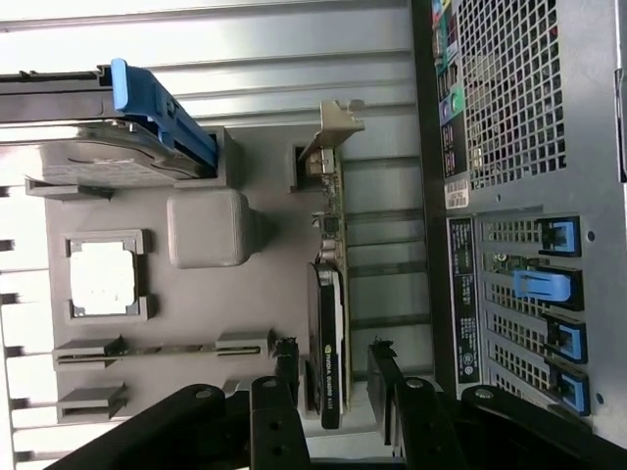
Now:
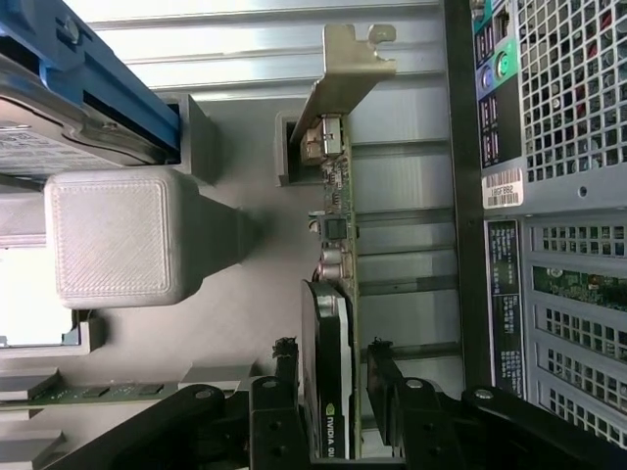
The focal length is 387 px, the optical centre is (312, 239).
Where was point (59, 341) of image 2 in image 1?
[124, 311]
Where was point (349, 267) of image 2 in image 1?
[340, 251]
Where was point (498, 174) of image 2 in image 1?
[454, 183]
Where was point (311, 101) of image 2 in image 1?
[313, 142]
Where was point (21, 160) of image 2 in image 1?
[109, 177]
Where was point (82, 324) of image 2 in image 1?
[141, 299]
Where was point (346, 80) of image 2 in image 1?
[336, 132]
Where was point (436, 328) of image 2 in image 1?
[411, 302]
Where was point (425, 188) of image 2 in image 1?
[403, 193]
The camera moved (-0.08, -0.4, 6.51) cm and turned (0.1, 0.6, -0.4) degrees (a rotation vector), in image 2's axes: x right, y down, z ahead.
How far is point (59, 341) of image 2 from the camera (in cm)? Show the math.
Same point in image 1: (124, 311)
Lens distortion: small
Corrected for the turn = (124, 311) rotated by (-0.1, -0.6, 0.4) degrees = (118, 311)
Parallax in x = 118 - 59 = 59 px
Pixels from centre = 118 - 312 = -194 px
Depth = (focal length × move right - pixels from centre × move ahead) / parallax = (387 × (-0.08) - (-194) × 6.51) / 59 = (-30.96 - (-1262.94)) / 59 = 1231.98 / 59 = 20.9 cm
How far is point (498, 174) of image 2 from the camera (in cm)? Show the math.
Same point in image 1: (454, 183)
Lens distortion: small
Corrected for the turn = (454, 183) rotated by (-0.1, -0.6, 0.4) degrees = (450, 185)
Parallax in x = 450 - 498 = -48 px
Pixels from centre = 450 - 312 = 138 px
Depth = (focal length × move right - pixels from centre × move ahead) / parallax = (387 × (-0.08) - 138 × 6.51) / (-48) = (-30.96 - 898.38) / (-48) = -929.34 / (-48) = 19.4 cm
